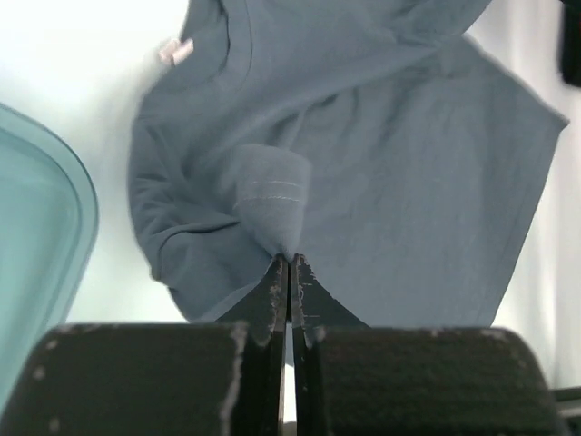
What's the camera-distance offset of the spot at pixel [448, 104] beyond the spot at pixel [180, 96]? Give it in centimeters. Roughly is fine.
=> 12 centimetres
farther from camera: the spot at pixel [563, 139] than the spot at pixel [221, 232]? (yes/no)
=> Yes
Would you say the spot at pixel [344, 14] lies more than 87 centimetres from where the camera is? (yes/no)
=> No
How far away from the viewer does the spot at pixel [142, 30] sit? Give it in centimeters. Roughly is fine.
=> 35 centimetres
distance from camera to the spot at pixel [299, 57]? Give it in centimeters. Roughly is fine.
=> 40 centimetres
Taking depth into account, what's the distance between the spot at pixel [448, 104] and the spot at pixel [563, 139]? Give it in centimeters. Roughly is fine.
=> 23 centimetres
